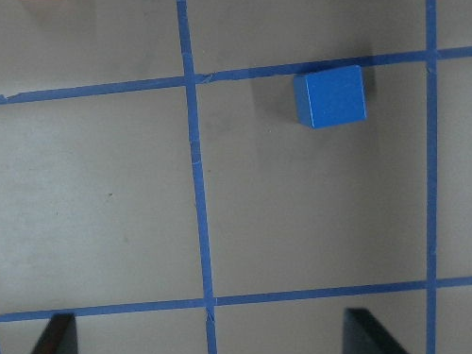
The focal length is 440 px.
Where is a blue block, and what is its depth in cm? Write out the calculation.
Location: (328, 96)
Endpoints: (295, 103), (363, 92)
Span in pixels = √((363 - 295)² + (103 - 92)²) = 69 px
Physical span ≈ 6.3 cm
Depth = focal length · physical span / span in pixels = 440 · 6.3 / 69 = 40.2 cm
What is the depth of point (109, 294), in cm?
47.9
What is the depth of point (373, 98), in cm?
43.5
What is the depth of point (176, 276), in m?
0.473
